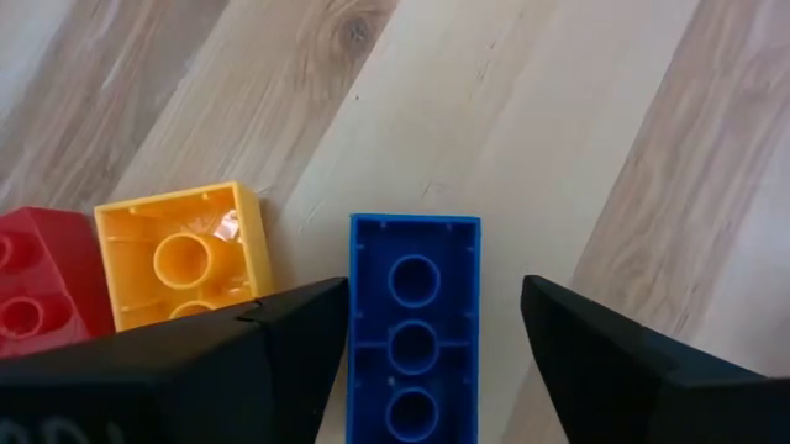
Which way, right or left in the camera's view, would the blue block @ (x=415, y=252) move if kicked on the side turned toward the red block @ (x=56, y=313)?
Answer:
right
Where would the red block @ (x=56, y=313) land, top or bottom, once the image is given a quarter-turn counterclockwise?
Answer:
bottom
